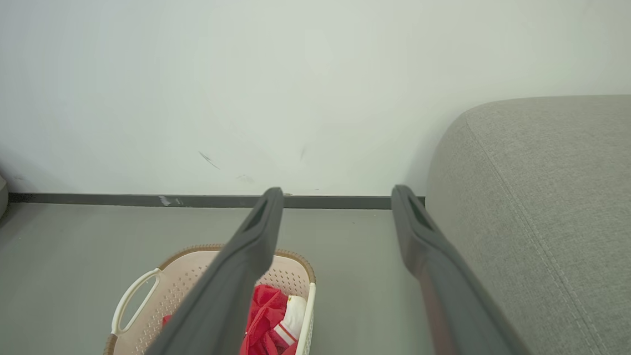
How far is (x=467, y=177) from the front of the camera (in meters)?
0.357

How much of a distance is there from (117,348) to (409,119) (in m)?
0.614

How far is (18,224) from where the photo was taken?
2.808ft

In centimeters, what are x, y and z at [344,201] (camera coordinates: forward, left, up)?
(72.3, -7.9, -6.3)

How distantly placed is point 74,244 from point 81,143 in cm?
28.4

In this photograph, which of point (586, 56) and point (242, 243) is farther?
point (586, 56)

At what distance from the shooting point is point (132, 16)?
0.505 m

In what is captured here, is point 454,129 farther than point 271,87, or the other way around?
point 271,87

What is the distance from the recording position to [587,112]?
32.5cm

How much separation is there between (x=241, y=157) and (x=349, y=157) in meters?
0.266

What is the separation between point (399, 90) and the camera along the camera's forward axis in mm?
512

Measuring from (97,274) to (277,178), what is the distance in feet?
1.651

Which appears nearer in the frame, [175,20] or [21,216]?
[175,20]

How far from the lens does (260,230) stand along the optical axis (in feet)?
0.282

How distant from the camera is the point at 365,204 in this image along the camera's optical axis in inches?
28.31

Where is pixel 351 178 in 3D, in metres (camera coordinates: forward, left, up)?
(0.671, -0.088, -0.002)

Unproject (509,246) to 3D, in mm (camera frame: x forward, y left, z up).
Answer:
(259, -189, -67)

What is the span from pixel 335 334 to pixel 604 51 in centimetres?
65.2

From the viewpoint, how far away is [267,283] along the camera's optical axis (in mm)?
536

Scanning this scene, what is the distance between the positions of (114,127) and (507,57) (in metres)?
0.853

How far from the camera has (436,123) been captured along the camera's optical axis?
1.776 feet

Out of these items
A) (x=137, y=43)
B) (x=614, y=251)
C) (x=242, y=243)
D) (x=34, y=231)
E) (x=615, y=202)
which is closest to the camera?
(x=242, y=243)

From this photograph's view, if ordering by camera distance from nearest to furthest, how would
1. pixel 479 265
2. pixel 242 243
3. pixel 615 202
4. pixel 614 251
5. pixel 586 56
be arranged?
pixel 242 243 → pixel 614 251 → pixel 615 202 → pixel 479 265 → pixel 586 56
